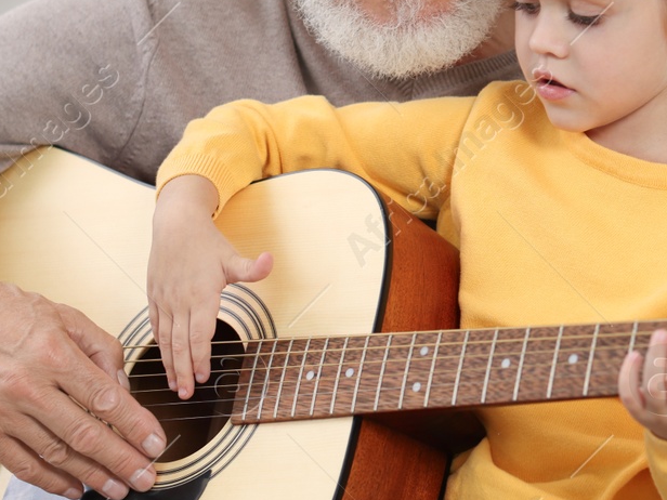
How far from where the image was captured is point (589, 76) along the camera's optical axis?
1.21 meters

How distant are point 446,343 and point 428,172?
0.81ft

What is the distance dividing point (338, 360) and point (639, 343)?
11.5 inches

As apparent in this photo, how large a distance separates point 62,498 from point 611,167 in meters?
0.58

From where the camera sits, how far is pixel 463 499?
1.25m

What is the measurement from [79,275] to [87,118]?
24 centimetres

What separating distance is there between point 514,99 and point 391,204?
157 mm

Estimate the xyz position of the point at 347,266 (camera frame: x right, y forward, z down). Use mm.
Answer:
(13, 1303, 15)

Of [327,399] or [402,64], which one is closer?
[327,399]

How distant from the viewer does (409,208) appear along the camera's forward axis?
1421 millimetres

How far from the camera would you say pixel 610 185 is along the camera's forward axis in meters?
1.25

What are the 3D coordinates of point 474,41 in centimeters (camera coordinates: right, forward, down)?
(15, 152, -22)

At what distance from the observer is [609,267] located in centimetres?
121

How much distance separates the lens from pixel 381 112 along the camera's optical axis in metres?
1.42

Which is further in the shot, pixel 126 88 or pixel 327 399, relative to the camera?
pixel 126 88

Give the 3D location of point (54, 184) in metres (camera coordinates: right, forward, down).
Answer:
(-0.29, 1.58, -0.07)

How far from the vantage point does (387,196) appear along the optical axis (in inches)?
53.4

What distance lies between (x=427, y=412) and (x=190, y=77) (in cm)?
59

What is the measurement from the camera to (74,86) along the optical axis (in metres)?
1.64

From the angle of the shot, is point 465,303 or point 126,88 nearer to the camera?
point 465,303

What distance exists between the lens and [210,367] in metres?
1.36
